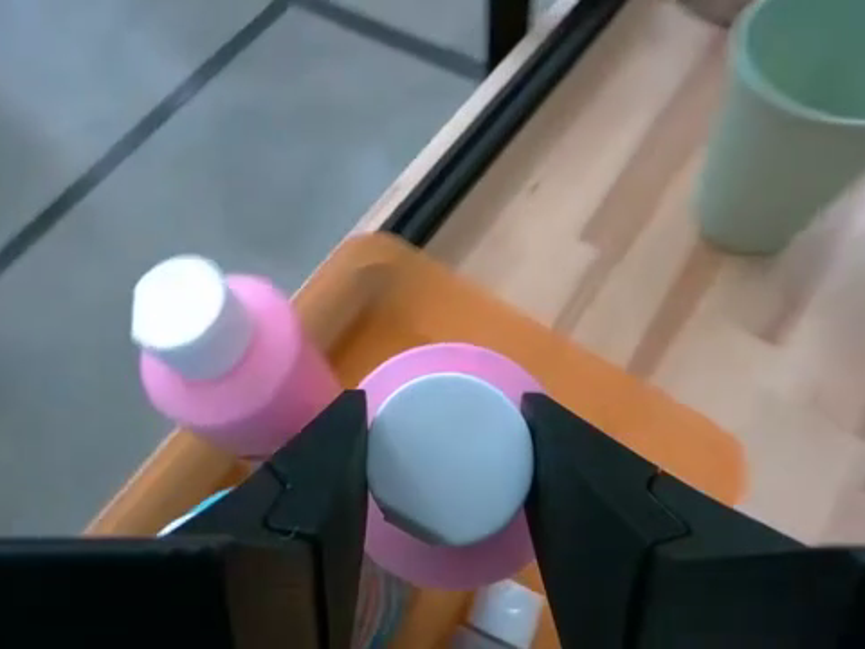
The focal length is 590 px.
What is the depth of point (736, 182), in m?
0.271
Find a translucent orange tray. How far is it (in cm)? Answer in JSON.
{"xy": [384, 303], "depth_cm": 31.1}
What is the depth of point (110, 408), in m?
1.284
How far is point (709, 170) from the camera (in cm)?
28.8
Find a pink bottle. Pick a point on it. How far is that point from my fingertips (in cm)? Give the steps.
Where the fingertips would meet: at (445, 432), depth ≈ 11.0 cm
Pink bottle: at (236, 377), depth ≈ 16.0 cm
Ahead = object depth - fingertip depth = 16.0 - 11.0 = 5.0 cm
Right of the fingertips ≈ -5.2 cm
Down from the fingertips ≈ -0.6 cm
Total distance = √(ahead² + right² + down²) = √(5.0² + (-5.2)² + (-0.6)²) = 7.2 cm
